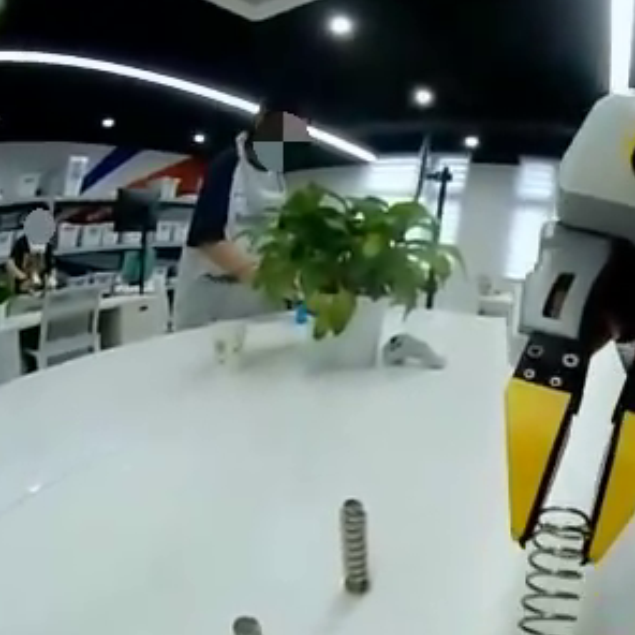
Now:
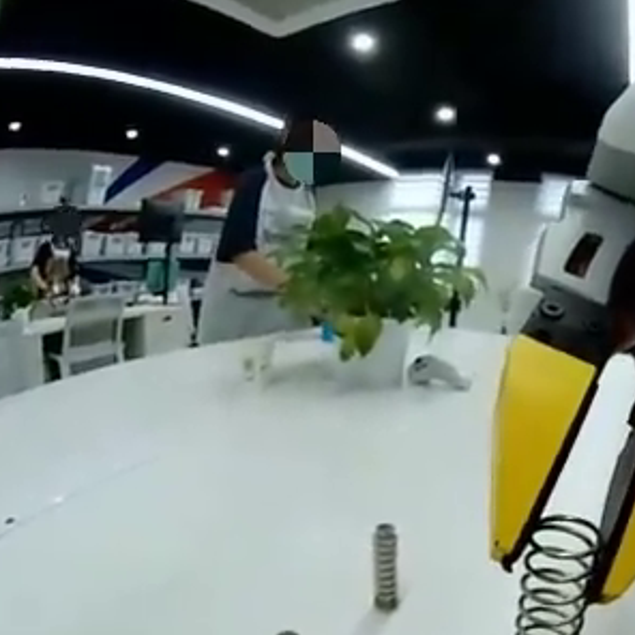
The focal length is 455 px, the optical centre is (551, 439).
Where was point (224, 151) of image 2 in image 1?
[200, 137]
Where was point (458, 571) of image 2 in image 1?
[434, 552]
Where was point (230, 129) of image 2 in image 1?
[206, 115]
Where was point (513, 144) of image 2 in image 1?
[492, 127]
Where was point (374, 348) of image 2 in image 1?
[347, 327]
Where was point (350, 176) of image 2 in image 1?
[325, 161]
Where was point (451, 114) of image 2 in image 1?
[429, 97]
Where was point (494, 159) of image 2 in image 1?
[472, 142]
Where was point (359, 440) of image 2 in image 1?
[332, 420]
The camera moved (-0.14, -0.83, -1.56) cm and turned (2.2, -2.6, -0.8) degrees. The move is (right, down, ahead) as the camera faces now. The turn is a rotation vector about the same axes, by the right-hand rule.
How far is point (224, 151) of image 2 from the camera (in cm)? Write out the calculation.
Match in image 1: (200, 137)
Lens distortion: too large to triangulate
Depth by eye ≈ 346.1 cm
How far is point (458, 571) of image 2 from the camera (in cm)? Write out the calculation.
Match in image 1: (434, 552)
Lens distortion: too large to triangulate
Depth by eye ≈ 31.2 cm
